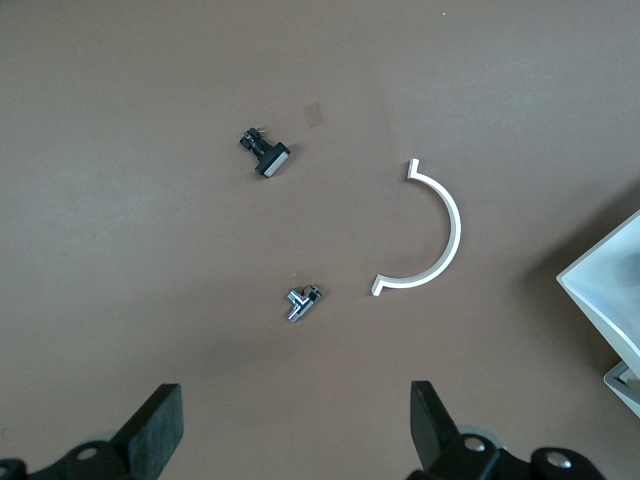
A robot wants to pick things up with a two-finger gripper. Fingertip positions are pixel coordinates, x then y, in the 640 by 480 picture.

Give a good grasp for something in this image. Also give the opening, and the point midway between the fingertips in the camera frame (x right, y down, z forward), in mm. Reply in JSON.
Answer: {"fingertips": [[440, 241], [462, 247]], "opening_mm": 32, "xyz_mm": [179, 0, 540]}

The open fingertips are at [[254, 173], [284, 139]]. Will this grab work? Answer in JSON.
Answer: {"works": true}

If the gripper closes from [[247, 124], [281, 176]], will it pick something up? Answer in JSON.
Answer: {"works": true}

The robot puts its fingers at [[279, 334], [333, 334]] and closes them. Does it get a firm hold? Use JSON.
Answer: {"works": false, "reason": "misses"}

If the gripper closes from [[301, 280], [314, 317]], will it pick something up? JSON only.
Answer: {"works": true}

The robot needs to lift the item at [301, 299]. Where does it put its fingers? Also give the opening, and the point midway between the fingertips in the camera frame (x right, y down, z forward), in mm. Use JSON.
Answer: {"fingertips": [[284, 281], [316, 317]], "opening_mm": 69, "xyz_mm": [-32, 79, 558]}

